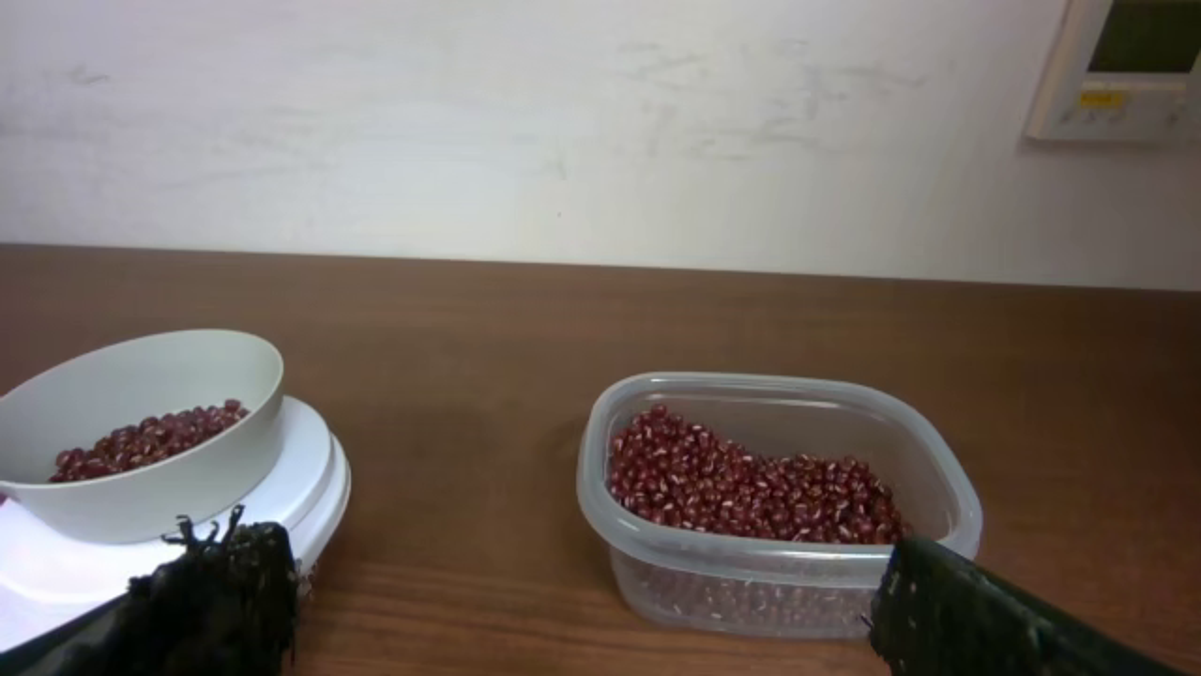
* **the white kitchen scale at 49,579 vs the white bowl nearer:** white kitchen scale
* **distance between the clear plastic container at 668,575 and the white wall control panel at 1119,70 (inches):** 22.5
